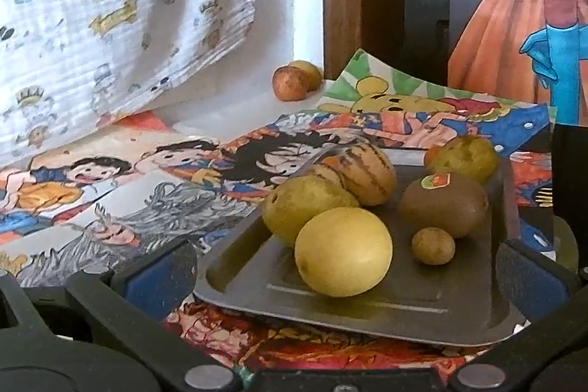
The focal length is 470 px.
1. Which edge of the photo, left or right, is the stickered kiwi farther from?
left
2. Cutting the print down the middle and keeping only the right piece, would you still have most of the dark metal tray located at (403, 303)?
yes
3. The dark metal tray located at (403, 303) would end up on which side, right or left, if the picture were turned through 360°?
right
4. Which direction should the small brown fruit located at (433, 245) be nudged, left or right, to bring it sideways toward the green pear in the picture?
left
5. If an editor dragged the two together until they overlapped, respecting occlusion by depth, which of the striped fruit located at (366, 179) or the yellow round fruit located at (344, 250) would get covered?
the striped fruit
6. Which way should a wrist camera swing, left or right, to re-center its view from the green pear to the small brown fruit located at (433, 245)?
right
